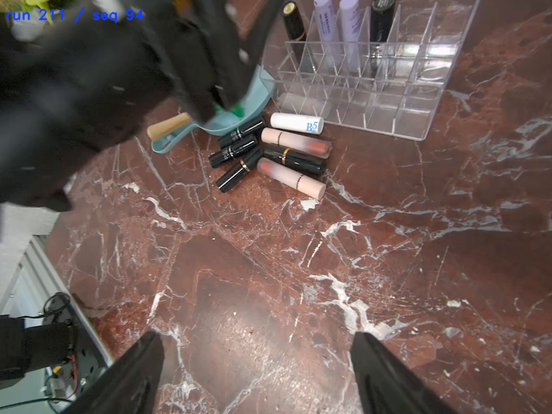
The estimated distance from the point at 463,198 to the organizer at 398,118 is 99 millimeters.
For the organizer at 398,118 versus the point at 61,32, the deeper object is the organizer at 398,118.
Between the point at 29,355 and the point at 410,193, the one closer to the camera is the point at 410,193.
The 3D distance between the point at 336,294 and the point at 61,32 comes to 278 millimeters.
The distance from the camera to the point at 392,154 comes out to 264 millimeters.
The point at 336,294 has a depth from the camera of 253 millimeters.
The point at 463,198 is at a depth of 233 millimeters.
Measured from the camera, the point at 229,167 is 344 millimeters away.
